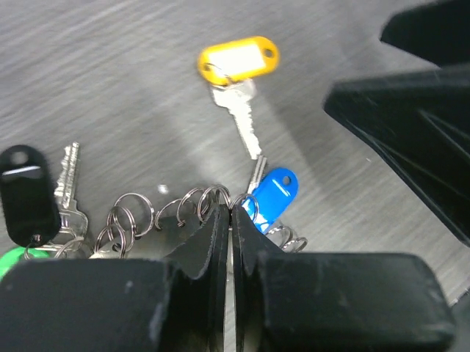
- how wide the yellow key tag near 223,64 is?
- About 2.1 cm
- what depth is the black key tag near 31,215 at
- About 13.4 cm
